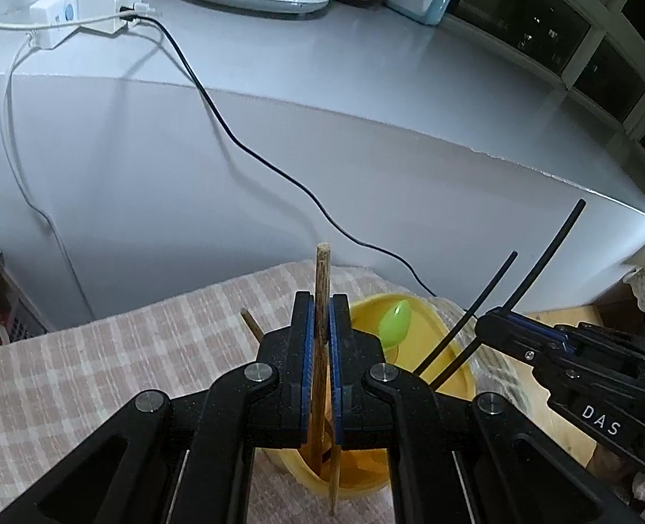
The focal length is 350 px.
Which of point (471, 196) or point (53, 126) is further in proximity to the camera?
point (471, 196)

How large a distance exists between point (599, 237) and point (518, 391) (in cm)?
42.3

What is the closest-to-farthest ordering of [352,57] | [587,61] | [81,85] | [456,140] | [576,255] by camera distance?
1. [81,85]
2. [456,140]
3. [352,57]
4. [576,255]
5. [587,61]

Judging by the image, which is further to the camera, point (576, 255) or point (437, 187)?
point (576, 255)

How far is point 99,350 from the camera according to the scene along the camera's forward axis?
10.74 inches

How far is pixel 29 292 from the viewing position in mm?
485

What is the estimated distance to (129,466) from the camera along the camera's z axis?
0.161 ft

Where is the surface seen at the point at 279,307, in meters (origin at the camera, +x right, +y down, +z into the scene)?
(-0.045, 0.048, 0.367)

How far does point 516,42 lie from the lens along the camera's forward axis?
2.983 feet

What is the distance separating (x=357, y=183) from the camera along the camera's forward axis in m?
0.354

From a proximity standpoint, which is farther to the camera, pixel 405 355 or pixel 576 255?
pixel 576 255

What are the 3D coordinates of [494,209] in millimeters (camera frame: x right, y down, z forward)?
(229, -64, 420)

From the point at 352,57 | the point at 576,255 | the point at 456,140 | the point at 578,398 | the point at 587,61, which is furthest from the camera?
the point at 587,61

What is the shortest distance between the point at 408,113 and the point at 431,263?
252 mm

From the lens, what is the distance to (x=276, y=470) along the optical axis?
10.76 inches

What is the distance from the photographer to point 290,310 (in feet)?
1.212

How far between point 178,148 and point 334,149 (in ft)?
0.484

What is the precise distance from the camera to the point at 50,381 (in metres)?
0.236

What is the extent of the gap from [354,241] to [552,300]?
711mm

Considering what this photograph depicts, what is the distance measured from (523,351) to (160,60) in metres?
0.351

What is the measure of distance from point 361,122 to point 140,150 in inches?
8.27

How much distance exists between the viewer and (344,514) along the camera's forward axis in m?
0.264

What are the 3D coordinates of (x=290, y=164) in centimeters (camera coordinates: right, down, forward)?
(-3.0, -9.2, 32.3)
